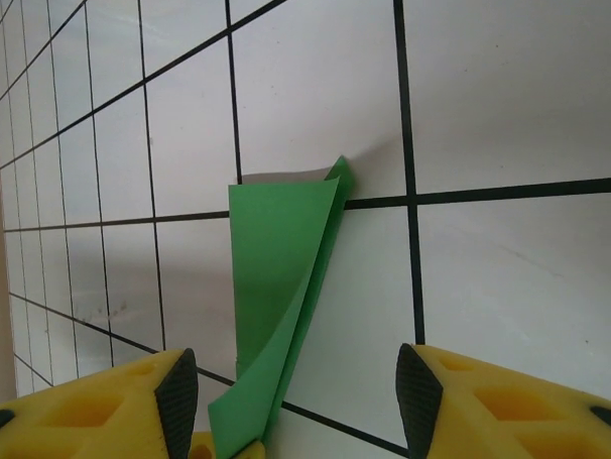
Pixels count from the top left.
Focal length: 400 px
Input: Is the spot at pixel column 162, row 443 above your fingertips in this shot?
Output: No.
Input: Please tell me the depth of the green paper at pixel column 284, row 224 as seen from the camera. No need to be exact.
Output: Estimated at 19 cm.
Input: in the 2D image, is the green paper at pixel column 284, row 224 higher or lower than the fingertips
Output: In the 2D image, the green paper at pixel column 284, row 224 appears higher than the fingertips.
